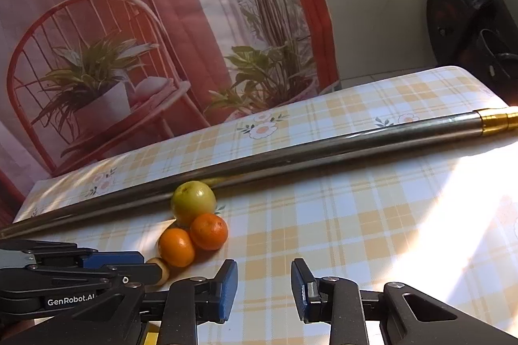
If the green apple were pulled directly toward the long steel tube, would it move to the right or left in the image?
Right.
Which way should the wrist camera pan, right or left, to push the long steel tube out of the image soonest?
Left.
